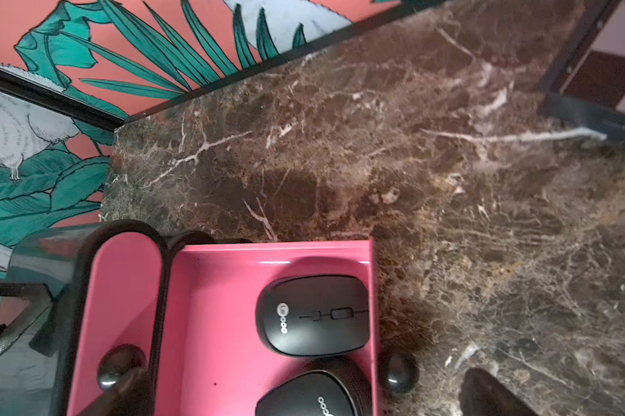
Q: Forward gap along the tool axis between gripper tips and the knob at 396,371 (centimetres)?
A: 8.1
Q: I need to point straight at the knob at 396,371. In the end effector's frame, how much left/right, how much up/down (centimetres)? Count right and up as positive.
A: +6.2, -10.2
